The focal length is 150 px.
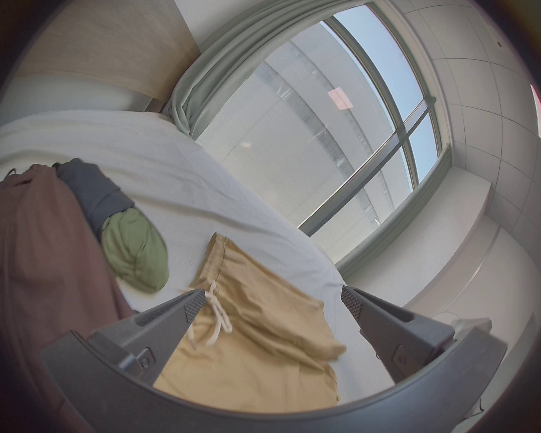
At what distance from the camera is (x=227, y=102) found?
886 millimetres

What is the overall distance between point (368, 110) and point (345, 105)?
11.67 inches

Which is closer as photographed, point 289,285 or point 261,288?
point 261,288

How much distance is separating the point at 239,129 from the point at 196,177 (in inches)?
28.02

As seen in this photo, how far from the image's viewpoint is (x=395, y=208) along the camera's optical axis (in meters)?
1.58

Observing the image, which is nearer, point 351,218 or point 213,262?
point 213,262

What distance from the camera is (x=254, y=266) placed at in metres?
0.34

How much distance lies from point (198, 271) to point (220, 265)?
45 mm

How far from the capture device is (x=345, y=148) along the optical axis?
122.7 centimetres

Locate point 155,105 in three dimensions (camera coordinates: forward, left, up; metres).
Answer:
(0.625, 0.720, 0.696)

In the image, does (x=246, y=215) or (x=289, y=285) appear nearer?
(x=289, y=285)

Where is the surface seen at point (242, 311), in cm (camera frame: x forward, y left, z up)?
(21.8, 4.7, -15.9)

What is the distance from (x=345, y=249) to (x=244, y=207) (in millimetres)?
1566

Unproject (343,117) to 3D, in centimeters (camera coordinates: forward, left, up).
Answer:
(107.7, -65.6, 89.5)

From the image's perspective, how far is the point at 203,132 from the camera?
95.2 centimetres

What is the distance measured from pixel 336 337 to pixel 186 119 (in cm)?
134.6

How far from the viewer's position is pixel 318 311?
17.91 inches

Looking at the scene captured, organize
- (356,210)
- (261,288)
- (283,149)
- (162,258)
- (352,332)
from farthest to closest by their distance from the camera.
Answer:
1. (356,210)
2. (283,149)
3. (352,332)
4. (261,288)
5. (162,258)

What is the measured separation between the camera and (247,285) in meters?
0.25

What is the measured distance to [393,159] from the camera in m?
1.27

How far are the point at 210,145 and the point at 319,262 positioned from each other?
3.923 feet

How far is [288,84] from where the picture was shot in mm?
884

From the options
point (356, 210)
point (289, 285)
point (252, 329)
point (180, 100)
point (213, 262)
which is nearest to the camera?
point (252, 329)
